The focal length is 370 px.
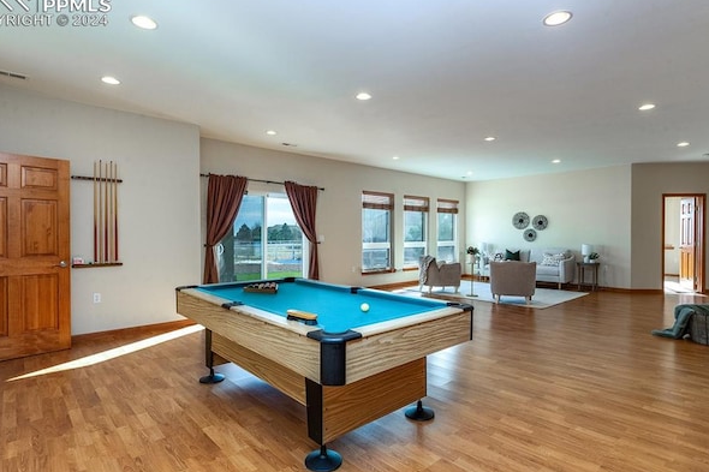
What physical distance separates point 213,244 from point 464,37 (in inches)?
172

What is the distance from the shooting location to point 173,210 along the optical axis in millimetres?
4896

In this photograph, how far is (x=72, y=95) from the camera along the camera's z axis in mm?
3947

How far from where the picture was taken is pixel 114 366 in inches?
135

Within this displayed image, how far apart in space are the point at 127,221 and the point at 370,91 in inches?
130

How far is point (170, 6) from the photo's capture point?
235cm

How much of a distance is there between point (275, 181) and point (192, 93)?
2727 mm

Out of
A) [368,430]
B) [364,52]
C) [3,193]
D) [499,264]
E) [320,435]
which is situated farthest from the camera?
[499,264]

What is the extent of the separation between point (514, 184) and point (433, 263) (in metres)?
3.86

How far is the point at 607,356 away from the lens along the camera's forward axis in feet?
12.8

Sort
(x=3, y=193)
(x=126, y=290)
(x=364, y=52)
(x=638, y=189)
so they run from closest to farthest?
(x=364, y=52) → (x=3, y=193) → (x=126, y=290) → (x=638, y=189)

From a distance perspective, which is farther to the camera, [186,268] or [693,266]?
[693,266]

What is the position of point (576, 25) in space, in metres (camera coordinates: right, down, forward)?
(1.52, -1.44, 2.61)

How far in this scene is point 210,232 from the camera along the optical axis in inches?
220

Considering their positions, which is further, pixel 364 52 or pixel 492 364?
pixel 492 364

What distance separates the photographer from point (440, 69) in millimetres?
3278

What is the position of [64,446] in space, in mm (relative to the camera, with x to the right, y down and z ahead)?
(-1715, 1243, 2146)

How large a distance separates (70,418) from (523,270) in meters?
6.41

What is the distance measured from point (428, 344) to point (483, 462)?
0.68m

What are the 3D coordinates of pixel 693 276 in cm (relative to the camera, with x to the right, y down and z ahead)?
(745, 90, 839)

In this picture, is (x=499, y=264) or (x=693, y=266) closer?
(x=499, y=264)

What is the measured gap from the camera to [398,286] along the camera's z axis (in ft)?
28.3

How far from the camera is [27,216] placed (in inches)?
143
